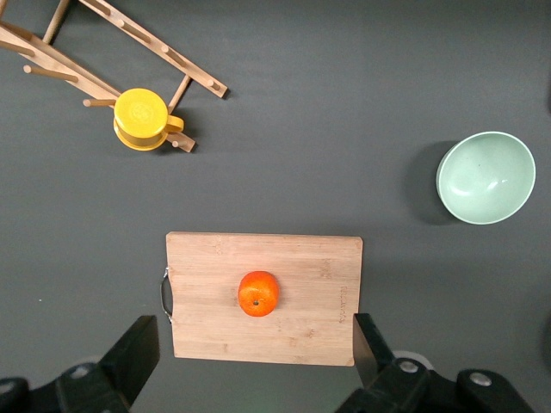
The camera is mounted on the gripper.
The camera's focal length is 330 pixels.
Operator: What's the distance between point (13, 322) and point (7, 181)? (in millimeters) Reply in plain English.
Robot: Point (7, 181) lies at a distance from point (13, 322) of about 274 mm.
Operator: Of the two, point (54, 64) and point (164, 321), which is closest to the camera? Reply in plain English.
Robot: Of point (164, 321) and point (54, 64), the one nearer the lens is point (54, 64).
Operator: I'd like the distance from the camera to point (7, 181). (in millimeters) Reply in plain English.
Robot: The camera sees point (7, 181) at a depth of 581 mm.
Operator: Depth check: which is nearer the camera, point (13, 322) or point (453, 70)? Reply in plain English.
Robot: Weighing point (13, 322) against point (453, 70) for camera distance, the nearer is point (453, 70).
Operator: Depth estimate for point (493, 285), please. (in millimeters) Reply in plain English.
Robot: In this image, the depth of point (493, 285) is roughly 562 mm.
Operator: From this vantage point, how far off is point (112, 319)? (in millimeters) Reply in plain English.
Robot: The camera is separated from point (112, 319) by 622 mm.
